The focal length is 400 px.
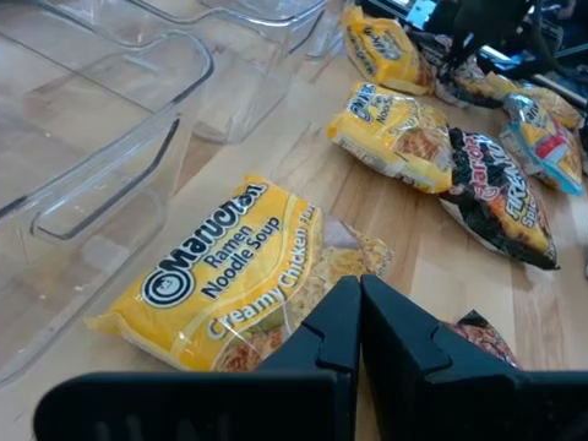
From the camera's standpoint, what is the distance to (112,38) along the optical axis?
371mm

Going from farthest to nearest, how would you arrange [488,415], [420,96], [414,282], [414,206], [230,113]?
[420,96]
[414,206]
[230,113]
[414,282]
[488,415]

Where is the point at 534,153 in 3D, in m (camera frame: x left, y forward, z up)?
(-0.280, 0.441, 0.078)

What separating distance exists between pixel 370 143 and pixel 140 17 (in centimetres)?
27.3

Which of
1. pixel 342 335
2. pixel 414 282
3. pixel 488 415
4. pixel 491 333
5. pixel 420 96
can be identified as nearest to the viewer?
pixel 488 415

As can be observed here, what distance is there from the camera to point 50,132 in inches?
10.79

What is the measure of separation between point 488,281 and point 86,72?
36.4 centimetres

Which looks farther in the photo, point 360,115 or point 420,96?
point 420,96

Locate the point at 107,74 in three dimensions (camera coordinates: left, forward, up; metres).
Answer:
(0.152, 0.334, 0.120)

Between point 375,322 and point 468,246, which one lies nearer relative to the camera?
point 375,322

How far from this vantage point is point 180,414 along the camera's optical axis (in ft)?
0.119

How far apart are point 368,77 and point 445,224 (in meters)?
0.233

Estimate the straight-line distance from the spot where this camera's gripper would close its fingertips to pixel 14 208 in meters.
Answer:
0.095

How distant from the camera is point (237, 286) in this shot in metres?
0.199

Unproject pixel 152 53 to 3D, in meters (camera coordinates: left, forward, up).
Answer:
(0.130, 0.376, 0.155)

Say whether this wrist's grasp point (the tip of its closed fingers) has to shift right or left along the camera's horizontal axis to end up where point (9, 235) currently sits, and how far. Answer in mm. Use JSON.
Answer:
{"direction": "left", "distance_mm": 95}

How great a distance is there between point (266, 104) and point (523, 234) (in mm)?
247

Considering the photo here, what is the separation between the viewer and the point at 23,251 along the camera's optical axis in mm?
127

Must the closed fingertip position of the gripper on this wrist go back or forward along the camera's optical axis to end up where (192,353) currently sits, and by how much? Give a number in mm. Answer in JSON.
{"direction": "forward", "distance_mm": 67}

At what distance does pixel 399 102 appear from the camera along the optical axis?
37.6 cm

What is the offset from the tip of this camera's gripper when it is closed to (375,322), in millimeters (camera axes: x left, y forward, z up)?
(1, -27, -1)

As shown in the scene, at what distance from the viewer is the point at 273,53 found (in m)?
0.282

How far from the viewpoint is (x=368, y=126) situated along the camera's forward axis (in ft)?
1.091

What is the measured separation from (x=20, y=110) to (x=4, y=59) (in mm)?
62

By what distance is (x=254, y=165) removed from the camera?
316 mm

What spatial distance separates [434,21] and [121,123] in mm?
566

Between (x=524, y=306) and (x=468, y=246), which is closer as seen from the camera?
(x=524, y=306)
